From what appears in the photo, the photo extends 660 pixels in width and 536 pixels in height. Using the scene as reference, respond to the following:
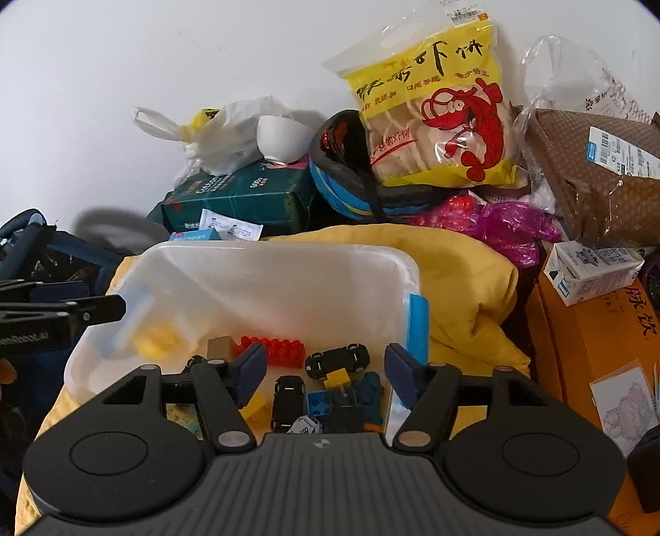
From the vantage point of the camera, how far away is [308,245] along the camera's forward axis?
0.840 feet

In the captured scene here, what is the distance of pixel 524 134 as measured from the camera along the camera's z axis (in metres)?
0.279

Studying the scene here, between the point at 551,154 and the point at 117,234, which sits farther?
the point at 117,234

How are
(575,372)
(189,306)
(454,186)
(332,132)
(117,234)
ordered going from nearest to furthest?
1. (575,372)
2. (189,306)
3. (454,186)
4. (332,132)
5. (117,234)

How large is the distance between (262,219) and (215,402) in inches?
16.55

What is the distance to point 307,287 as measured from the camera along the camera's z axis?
0.284 metres

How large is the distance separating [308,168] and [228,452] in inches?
19.23

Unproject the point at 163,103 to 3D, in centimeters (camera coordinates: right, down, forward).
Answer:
(-37.6, -39.8, 54.4)

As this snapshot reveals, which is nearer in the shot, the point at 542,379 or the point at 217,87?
the point at 542,379

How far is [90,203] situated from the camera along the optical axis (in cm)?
80.4

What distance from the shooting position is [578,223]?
0.673 feet

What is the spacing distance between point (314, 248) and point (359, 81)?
14.45 inches

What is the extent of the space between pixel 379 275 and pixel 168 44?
636 mm

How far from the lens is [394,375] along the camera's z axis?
110 millimetres

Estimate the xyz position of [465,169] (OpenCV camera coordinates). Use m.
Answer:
(0.167, -0.133, 0.333)

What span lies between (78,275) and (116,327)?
773mm

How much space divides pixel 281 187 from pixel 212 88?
306 millimetres

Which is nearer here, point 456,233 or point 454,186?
point 456,233

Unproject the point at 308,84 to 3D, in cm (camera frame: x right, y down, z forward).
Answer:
(-3.7, -35.2, 48.1)

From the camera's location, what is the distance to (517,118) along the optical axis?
0.276m

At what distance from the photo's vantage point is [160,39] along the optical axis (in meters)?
0.424

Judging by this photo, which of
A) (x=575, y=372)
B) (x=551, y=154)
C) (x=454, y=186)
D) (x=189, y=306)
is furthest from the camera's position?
(x=454, y=186)

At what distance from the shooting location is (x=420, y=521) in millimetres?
35
